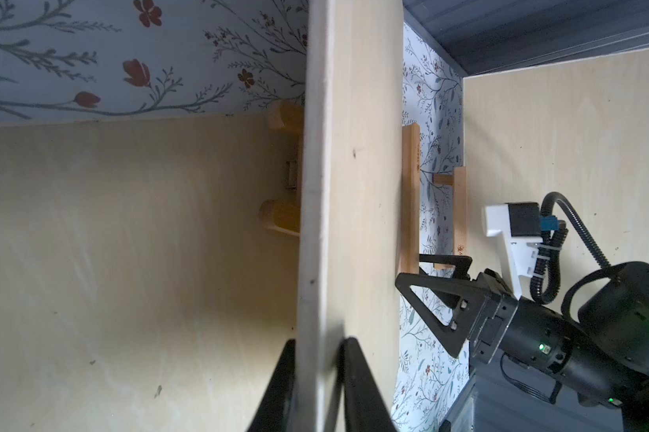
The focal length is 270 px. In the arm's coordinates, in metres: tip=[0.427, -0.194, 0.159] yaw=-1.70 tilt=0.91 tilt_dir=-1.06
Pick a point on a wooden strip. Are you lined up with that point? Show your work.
Wooden strip: at (411, 144)
Going straight down, the gripper lands at: (196, 288)
Gap right in the image ≈ 0.247 m
Gap up in the image ≈ 0.122 m
Image right, in the arm's axes = (cos(yaw), sin(yaw)) = (cos(-1.70), sin(-1.70)) = (-0.129, -0.992)
Image up, in the arm's axes = (-sin(yaw), cos(yaw)) = (0.992, -0.129)
Move = gap right × image right + gap up × image up = 0.247 × (-0.129, -0.992) + 0.122 × (0.992, -0.129) = (0.089, -0.261) m
Goal = tip + move = (0.427, -0.194) + (0.089, -0.261) = (0.516, -0.455) m
Distance to move = √(0.089² + (-0.261)²) = 0.276 m
Lined up (within 0.02 m)? 0.276 ≥ 0.02, so no
